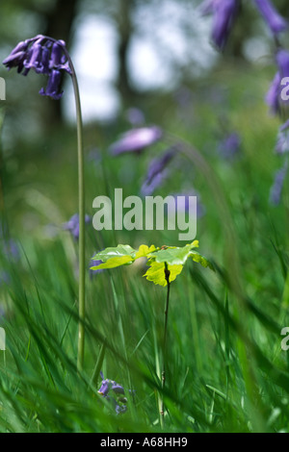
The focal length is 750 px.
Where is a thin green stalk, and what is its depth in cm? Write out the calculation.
Pixel: (81, 221)
Edge pixels: (64, 48), (81, 368)
Apparent size = sqrt((81 - 64)^2 + (368 - 48)^2) = 320 px
Actual size: about 20.0 cm
Distance from the camera = focal length * actual size / apparent size = 750 * 20.0 / 320 = 46.9 cm
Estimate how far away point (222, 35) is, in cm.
48.2
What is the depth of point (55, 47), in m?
0.504
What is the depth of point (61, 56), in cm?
51.0
